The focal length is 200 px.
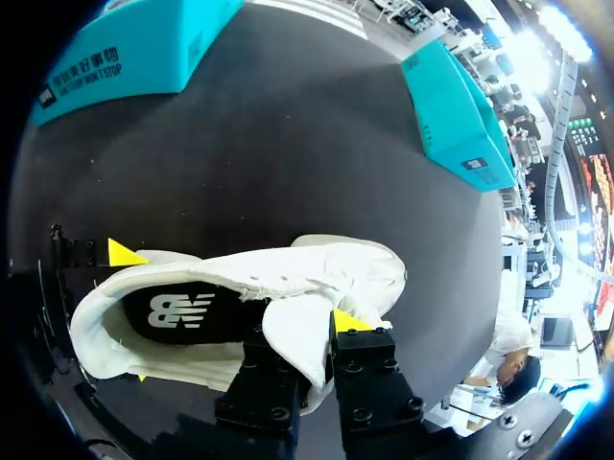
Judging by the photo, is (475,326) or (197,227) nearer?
(197,227)

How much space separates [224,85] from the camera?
173 millimetres

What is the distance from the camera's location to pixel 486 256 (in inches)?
19.16

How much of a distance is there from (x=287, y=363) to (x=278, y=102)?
0.258 m

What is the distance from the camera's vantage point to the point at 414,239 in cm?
29.6

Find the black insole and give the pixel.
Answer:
(183, 310)

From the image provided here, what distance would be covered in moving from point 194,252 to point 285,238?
93 mm

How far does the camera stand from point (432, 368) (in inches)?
12.80

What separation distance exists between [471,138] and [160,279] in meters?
0.422

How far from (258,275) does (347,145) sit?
212 millimetres

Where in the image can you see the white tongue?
(293, 331)

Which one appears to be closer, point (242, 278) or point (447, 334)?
point (242, 278)

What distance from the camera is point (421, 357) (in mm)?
304

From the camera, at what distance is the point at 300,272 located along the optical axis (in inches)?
4.67

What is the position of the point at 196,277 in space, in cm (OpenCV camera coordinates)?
(-6.5, 2.2, 8.9)

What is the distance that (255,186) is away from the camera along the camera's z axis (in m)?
0.191

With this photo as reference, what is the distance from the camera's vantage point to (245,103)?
18.6 cm

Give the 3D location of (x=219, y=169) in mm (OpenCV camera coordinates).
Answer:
(-100, -66, 175)
